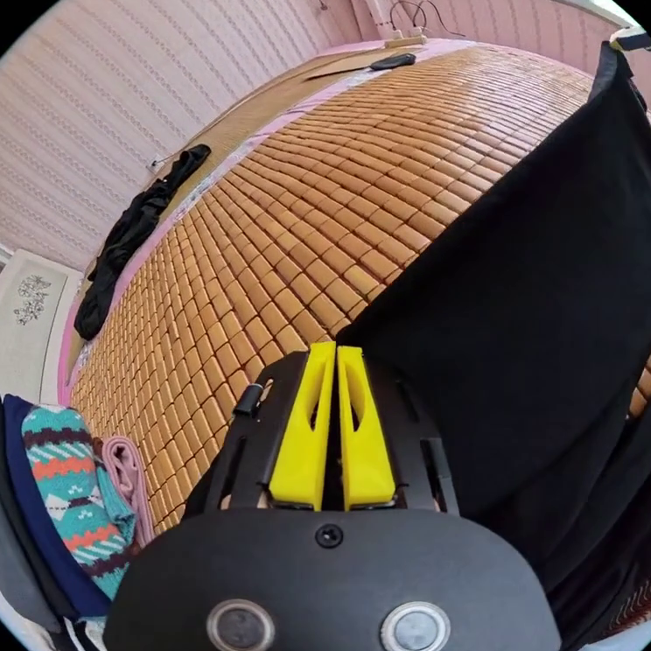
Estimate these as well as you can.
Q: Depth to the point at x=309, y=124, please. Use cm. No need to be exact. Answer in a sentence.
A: The distance between the camera and the point at x=309, y=124 comes out to 51 centimetres.
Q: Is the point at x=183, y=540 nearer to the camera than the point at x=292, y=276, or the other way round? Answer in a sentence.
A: For the point at x=292, y=276 versus the point at x=183, y=540, closer to the camera is the point at x=183, y=540.
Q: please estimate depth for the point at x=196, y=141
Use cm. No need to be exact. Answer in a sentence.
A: From the lens, the point at x=196, y=141 is about 108 centimetres away.
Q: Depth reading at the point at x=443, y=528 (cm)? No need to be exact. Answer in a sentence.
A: Seen from the camera, the point at x=443, y=528 lies at a depth of 4 centimetres.
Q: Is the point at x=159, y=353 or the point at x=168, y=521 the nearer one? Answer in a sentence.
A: In the depth comparison of the point at x=159, y=353 and the point at x=168, y=521, the closer one is the point at x=168, y=521.
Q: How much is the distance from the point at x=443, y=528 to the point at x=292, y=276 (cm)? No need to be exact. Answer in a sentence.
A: The point at x=443, y=528 and the point at x=292, y=276 are 30 centimetres apart.
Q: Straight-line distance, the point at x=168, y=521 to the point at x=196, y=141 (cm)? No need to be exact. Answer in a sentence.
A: The actual distance between the point at x=168, y=521 and the point at x=196, y=141 is close to 166 centimetres.
